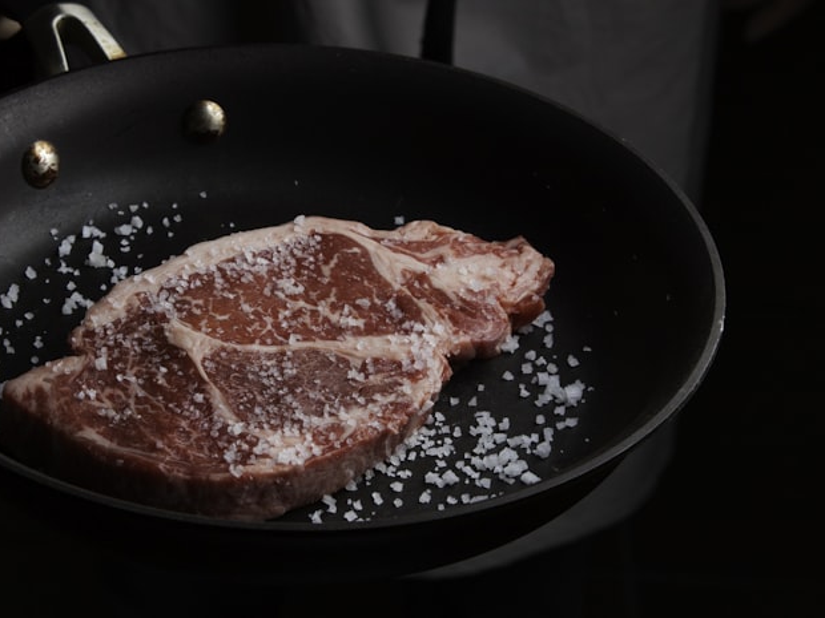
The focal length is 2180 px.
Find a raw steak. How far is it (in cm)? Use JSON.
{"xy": [268, 364], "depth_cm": 69.2}
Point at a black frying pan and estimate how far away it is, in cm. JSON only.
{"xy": [277, 178], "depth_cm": 78.6}
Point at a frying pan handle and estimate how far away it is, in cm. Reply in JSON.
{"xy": [37, 5], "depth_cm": 76.3}
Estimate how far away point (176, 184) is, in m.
0.782
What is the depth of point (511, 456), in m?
0.678
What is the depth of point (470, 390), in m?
0.710
